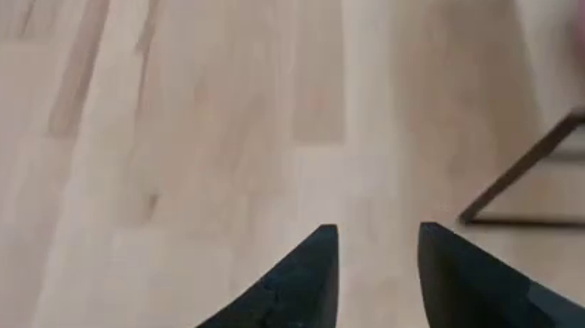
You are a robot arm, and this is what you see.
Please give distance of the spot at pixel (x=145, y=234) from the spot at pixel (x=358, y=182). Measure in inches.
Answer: about 7.1 inches
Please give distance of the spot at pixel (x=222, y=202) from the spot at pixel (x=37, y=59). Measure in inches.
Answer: about 8.8 inches
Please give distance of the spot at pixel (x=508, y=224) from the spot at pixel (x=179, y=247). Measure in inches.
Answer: about 10.9 inches
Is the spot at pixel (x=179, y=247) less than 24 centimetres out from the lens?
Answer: no
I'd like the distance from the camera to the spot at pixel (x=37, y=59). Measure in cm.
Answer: about 44.0 centimetres
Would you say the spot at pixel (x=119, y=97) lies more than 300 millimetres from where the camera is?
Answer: yes
